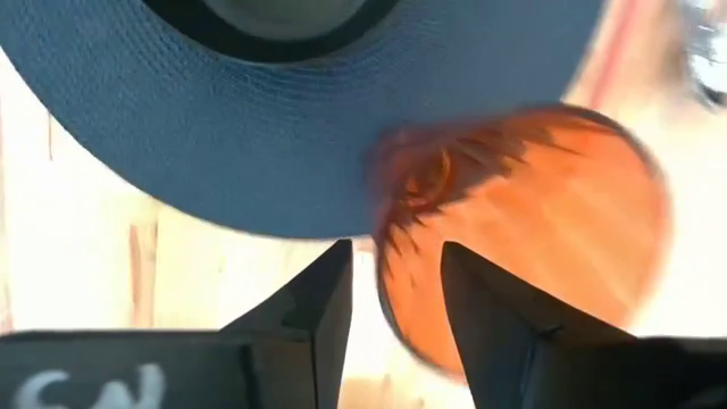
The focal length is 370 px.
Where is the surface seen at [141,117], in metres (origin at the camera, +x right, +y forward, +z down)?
(-0.141, 0.234, -0.054)

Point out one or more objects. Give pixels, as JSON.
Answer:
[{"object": "orange cup", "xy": [534, 228]}]

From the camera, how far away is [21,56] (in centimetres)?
21.9

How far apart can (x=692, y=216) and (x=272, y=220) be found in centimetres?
33.0

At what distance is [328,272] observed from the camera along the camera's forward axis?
0.083 metres

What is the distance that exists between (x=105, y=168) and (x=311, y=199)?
13.6 centimetres

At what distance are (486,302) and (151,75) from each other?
0.242 metres

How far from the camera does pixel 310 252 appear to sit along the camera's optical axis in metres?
0.267

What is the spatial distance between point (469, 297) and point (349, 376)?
244 millimetres

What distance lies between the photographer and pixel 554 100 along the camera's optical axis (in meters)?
0.259

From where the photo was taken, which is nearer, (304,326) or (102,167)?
(304,326)

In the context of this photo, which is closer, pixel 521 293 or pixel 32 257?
pixel 521 293

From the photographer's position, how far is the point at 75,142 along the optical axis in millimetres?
233

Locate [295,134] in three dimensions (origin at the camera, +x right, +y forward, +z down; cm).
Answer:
(-4.4, 24.7, -4.5)

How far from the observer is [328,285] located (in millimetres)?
76

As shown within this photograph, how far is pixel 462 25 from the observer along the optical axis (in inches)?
9.52

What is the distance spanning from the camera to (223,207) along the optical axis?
253 mm
